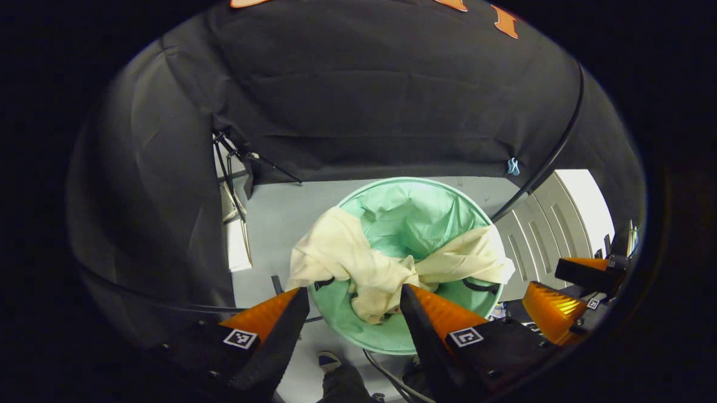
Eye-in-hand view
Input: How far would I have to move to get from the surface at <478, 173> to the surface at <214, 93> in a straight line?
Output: 135.6 centimetres
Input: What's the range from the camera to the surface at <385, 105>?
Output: 62.5 centimetres
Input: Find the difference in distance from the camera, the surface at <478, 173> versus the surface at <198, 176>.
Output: 48.0 centimetres
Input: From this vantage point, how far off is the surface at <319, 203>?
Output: 88.4 centimetres
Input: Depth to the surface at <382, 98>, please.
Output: 59.4 centimetres
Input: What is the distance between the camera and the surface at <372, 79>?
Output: 52.4 centimetres
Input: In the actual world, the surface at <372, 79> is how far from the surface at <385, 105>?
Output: 12.6 centimetres
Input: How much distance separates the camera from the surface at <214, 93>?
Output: 41.4 centimetres
